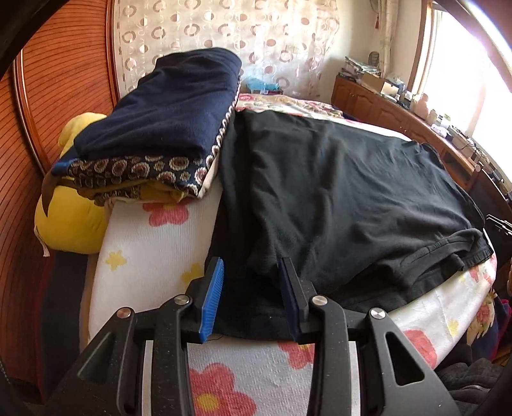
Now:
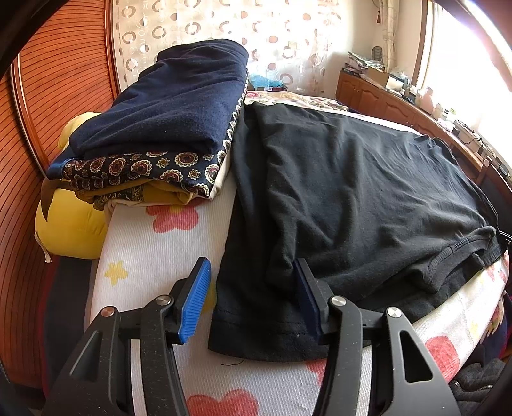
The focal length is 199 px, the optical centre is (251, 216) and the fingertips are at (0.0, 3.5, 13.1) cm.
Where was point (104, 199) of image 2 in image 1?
[105, 196]
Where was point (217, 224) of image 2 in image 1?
[204, 220]
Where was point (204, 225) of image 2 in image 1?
[193, 220]
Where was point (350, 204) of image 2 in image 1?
[324, 204]
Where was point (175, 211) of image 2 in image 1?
[168, 208]
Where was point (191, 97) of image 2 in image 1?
[184, 107]
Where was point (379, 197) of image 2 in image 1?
[355, 199]
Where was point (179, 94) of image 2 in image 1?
[174, 103]
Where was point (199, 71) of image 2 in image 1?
[193, 80]
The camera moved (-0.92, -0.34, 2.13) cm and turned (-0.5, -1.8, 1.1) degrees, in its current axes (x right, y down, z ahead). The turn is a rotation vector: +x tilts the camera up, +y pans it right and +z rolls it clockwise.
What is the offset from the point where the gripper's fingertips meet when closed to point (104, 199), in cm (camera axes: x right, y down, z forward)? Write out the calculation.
Same point in image 1: (105, 196)
Lens distortion: too large to triangulate
Estimated depth ≈ 14.6 cm
Right of the camera ≈ -13.6 cm
Down from the camera ≈ -1.6 cm
From the fingertips = (right, down, depth) - fingertips = (-13.6, -1.6, 14.6) - (0.0, 3.5, 13.1) = (-13.6, -5.1, 1.5) cm
If I closed now, would that point be between the fingertips? no
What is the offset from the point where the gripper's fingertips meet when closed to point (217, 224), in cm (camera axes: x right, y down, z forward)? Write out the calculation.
Same point in image 1: (204, 220)
Lens distortion: small
Corrected for the turn = (204, 220) rotated by (0.5, 1.8, -1.1) degrees = (211, 219)
Parallax in x = 211 - 217 = -6 px, too small to triangulate
Estimated depth ≈ 14.7 cm
Right of the camera = (x - centre x) * depth / focal length = (217 - 251) * 14.7 / 199 = -2.5 cm
Down from the camera = (y - centre y) * depth / focal length = (224 - 216) * 14.7 / 199 = 0.6 cm
From the fingertips = (right, down, depth) - fingertips = (-2.5, 0.6, 14.7) - (0.0, 3.5, 13.1) = (-2.5, -2.9, 1.6) cm
If I closed now, would that point be between the fingertips? no
